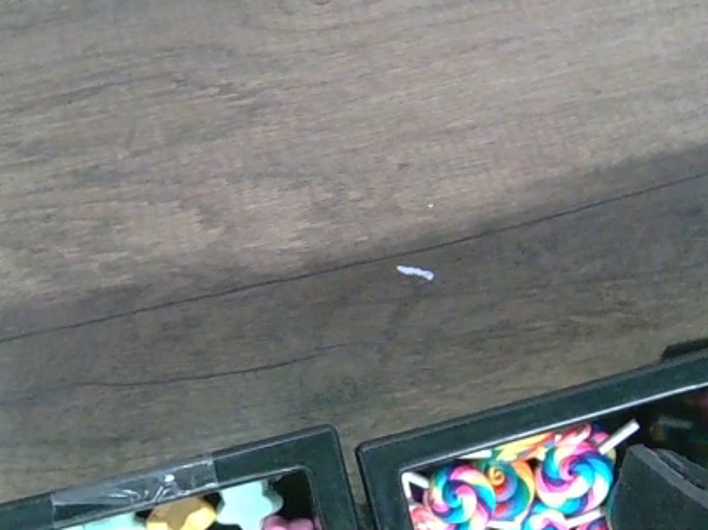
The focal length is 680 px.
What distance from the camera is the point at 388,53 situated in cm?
29.9

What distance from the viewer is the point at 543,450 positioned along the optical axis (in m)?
0.247

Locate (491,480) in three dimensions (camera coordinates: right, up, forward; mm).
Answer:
(48, -76, 247)

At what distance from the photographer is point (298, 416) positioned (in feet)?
0.864

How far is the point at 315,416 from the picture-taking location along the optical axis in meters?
0.264

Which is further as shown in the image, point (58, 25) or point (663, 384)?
point (58, 25)

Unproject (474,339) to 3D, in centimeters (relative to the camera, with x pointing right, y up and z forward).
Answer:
(4.7, -3.0, 27.7)

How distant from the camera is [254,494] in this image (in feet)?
0.769

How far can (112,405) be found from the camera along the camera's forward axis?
256mm

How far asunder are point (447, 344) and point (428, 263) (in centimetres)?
3.4

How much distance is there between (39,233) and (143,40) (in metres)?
0.095

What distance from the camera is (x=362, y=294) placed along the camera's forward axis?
0.276m

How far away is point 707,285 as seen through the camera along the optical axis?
293 mm

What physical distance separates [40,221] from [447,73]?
184 mm

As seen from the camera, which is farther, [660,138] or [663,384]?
[660,138]

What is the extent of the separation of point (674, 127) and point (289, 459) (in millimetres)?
229

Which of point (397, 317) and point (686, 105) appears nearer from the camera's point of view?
point (397, 317)

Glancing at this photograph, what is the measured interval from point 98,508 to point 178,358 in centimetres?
9.2

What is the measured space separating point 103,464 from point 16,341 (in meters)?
0.059

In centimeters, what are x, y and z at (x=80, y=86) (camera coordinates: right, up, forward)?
(-11.7, 7.7, 28.1)

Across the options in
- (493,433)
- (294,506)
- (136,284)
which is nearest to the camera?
(493,433)

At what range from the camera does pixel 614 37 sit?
0.313 m

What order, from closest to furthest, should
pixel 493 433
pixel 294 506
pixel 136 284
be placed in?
pixel 493 433, pixel 294 506, pixel 136 284
